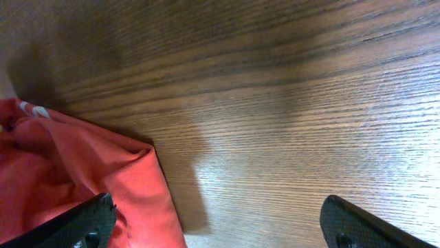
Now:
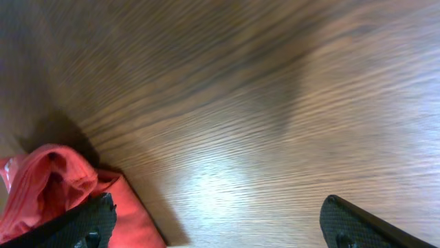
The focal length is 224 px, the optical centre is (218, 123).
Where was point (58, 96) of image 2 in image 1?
[89, 32]
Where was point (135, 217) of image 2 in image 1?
[160, 199]
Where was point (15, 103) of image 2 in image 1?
[16, 33]
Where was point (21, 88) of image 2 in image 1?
[32, 13]
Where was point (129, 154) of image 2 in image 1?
[172, 123]
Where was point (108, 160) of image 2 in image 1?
[137, 125]
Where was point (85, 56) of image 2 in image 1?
out of view
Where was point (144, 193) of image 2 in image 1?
[174, 172]
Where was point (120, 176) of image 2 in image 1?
[152, 148]
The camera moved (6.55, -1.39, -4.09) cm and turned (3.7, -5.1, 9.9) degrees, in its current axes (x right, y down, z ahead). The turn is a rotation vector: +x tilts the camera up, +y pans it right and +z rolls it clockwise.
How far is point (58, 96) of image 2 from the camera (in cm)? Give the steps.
In image 1: (89, 32)
Lens distortion: small
Corrected for the turn = (89, 32) rotated by (-3.7, 5.1, -9.9) degrees = (105, 72)
Disparity in x = 105 - 58 = 47 px
Pixels from centre = 105 - 218 = -113 px
Depth = (focal length × move right - pixels from centre × move ahead) / disparity = (224 × 6.55 - (-113) × (-4.09)) / 47 = (1467.2 - 462.17) / 47 = 1005.03 / 47 = 21.4 cm
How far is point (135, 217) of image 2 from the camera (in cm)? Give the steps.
In image 1: (160, 199)
Lens distortion: small
Corrected for the turn = (160, 199) rotated by (-3.7, 5.1, -9.9) degrees = (195, 221)
Disparity in x = 195 - 135 = 60 px
Pixels from centre = 195 - 218 = -23 px
Depth = (focal length × move right - pixels from centre × move ahead) / disparity = (224 × 6.55 - (-23) × (-4.09)) / 60 = (1467.2 - 94.07) / 60 = 1373.13 / 60 = 22.9 cm
